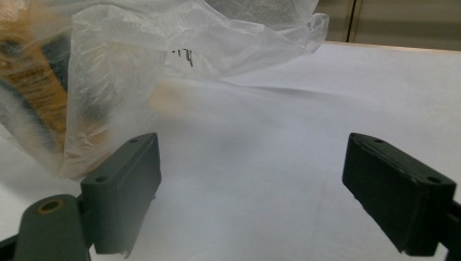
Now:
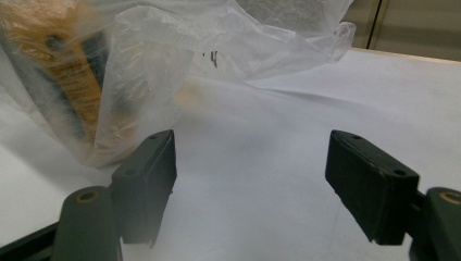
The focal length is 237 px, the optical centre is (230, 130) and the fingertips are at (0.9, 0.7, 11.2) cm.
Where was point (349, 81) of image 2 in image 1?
[327, 73]
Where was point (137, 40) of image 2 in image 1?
[99, 41]
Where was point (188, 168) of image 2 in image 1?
[172, 171]
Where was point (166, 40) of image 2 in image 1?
[130, 40]
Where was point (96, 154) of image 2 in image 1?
[67, 164]
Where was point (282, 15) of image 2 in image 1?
[252, 8]
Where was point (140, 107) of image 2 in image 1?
[108, 110]
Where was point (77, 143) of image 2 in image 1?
[48, 154]
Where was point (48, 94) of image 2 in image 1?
[8, 103]
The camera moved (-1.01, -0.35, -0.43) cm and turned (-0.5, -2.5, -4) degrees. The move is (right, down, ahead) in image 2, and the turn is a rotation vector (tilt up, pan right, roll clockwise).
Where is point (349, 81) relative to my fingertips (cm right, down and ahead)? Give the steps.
In image 1: (327, 73)
Lens distortion: small
Without the rotation = (327, 73) rotated by (0.5, 2.5, 4) degrees = (343, 77)
Shift in x = 343 - 349 = -6 px, too small to triangulate
Depth ≈ 30.9 cm
Right of the camera ≈ 15.7 cm
Down from the camera ≈ -6.5 cm
Offset = (right, down, depth) - fingertips = (15.7, -6.5, 30.9) - (0.9, 0.7, 11.2) = (14.8, -7.2, 19.7) cm
Is that point where the fingertips would close? no
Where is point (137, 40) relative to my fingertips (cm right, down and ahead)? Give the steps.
In image 1: (99, 41)
Lens distortion: small
Without the rotation = (99, 41) rotated by (0.5, 2.5, 4) degrees = (118, 32)
Shift in x = 118 - 137 = -19 px
Pixels from centre = 118 - 230 = -112 px
Depth = (focal length × move right - pixels from centre × move ahead) / shift = (237 × (-1.01) - (-112) × (-0.43)) / (-19) = (-239.37 - 48.16) / (-19) = -287.53 / (-19) = 15.1 cm
Right of the camera = (x - centre x) × depth / focal length = (137 - 230) × 15.1 / 237 = -5.9 cm
Down from the camera = (y - centre y) × depth / focal length = (40 - 130) × 15.1 / 237 = -5.7 cm
Offset = (right, down, depth) - fingertips = (-5.9, -5.7, 15.1) - (0.9, 0.7, 11.2) = (-6.8, -6.4, 3.9) cm
Is that point where the fingertips would close? no
